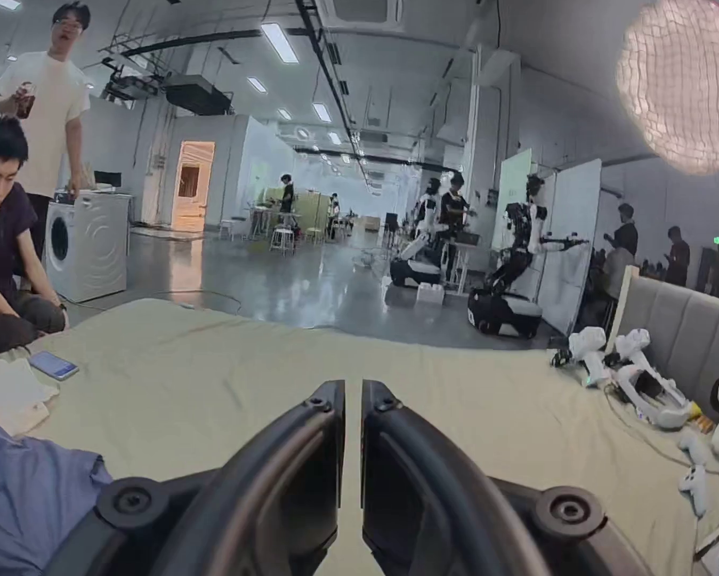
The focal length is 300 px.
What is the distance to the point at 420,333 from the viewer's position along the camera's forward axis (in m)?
2.50

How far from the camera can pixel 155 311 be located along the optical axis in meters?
0.90

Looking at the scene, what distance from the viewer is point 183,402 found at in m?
0.52

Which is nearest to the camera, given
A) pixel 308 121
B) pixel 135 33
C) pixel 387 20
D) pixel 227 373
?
pixel 227 373

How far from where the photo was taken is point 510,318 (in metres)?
2.44

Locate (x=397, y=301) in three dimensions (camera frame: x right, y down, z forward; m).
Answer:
(0.430, 0.152, 3.424)

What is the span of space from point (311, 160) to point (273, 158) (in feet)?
3.13

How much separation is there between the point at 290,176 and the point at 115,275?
519.7cm

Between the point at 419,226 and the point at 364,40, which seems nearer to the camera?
the point at 419,226

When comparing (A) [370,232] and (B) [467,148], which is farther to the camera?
(A) [370,232]

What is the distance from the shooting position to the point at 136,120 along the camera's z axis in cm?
500.4

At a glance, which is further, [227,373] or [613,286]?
[613,286]

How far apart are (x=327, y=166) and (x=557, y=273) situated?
221.23 inches

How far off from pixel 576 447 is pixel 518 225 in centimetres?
242.2

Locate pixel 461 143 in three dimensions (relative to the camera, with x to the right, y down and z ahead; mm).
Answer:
(2383, -3298, 6202)

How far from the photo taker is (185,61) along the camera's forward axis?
4.67 m

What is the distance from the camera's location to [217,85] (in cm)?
528.7

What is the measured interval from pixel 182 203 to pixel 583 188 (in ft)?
25.08

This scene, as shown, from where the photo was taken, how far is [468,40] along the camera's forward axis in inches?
146.96

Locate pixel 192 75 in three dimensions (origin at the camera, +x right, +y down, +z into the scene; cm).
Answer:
(-344.2, -422.8, 447.3)

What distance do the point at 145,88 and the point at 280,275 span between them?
560.5 centimetres

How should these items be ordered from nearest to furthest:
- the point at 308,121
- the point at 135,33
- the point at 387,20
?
the point at 387,20, the point at 135,33, the point at 308,121

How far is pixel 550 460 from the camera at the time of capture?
0.47 m
